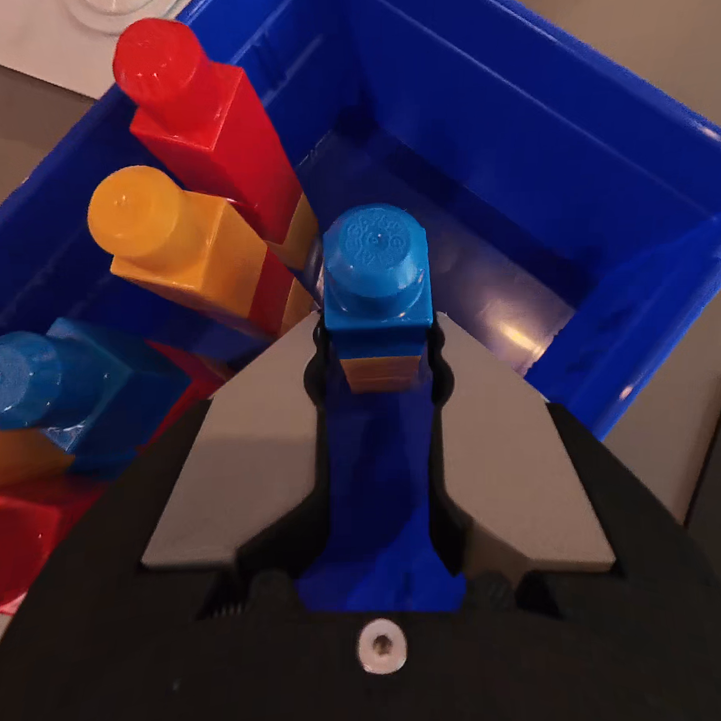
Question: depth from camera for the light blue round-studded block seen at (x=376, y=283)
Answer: 4.0 in

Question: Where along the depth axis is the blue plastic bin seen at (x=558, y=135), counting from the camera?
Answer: 6.8 in

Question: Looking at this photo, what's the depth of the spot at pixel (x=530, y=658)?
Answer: 1.9 in

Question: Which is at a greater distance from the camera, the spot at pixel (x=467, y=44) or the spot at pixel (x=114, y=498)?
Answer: The spot at pixel (x=467, y=44)

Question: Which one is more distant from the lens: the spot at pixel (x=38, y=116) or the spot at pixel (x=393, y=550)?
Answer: The spot at pixel (x=38, y=116)

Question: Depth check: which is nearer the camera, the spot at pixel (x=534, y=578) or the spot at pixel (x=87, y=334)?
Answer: The spot at pixel (x=534, y=578)

